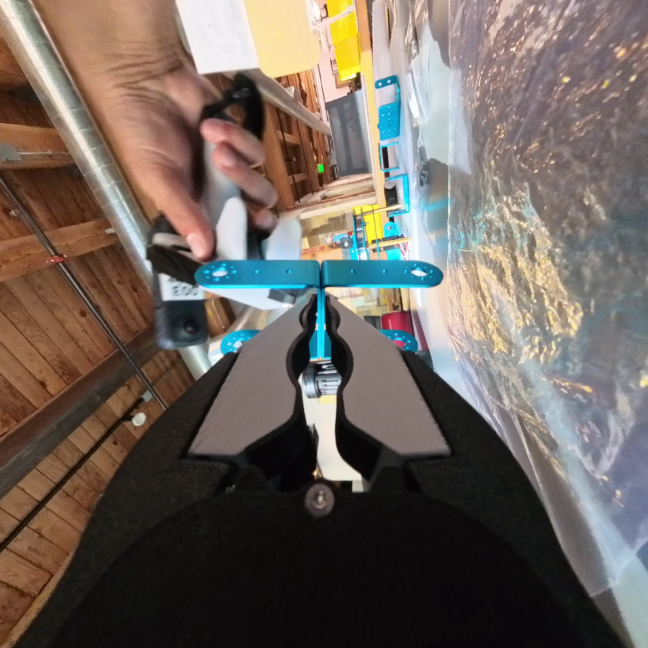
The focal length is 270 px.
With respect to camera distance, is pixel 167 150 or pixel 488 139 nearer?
pixel 488 139

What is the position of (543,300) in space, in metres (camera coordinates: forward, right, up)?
(0.094, 0.076, 0.008)

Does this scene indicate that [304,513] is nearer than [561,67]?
Yes

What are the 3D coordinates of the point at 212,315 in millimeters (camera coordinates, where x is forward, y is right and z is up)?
(3263, -1339, 99)

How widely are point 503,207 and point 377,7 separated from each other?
1.337 feet

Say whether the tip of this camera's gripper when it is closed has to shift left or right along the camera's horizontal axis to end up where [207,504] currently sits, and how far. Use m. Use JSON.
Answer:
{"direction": "left", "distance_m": 0.022}

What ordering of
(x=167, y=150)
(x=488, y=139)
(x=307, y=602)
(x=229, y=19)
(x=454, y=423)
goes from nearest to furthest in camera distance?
1. (x=307, y=602)
2. (x=454, y=423)
3. (x=488, y=139)
4. (x=167, y=150)
5. (x=229, y=19)

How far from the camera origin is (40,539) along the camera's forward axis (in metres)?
2.02

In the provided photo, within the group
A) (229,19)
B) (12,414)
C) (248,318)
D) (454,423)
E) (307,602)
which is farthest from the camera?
(248,318)

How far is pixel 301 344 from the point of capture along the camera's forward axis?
0.331ft

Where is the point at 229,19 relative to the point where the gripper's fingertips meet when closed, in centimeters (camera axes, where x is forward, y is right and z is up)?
(78.8, -32.6, 103.8)

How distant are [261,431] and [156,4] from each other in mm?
241

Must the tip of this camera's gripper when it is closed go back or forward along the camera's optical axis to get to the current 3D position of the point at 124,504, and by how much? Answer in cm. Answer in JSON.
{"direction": "back", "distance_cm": 9.8}

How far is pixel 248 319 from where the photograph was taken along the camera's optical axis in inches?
138.00

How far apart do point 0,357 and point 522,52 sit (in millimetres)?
2984

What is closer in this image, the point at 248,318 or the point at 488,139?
the point at 488,139

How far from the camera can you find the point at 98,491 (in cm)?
245.3

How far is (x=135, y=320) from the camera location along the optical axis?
9.868 ft

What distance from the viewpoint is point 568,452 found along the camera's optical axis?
9.2cm

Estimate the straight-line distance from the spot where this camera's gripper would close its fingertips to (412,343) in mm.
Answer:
67

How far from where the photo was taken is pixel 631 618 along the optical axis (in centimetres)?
7.4

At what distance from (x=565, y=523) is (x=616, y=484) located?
4.0cm

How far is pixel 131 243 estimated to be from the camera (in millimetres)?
2420

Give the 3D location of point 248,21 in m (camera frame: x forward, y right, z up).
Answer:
(0.949, -0.263, 1.058)

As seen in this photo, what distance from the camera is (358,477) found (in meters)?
4.37

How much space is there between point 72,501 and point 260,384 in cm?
330.9

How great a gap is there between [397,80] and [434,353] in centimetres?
31.4
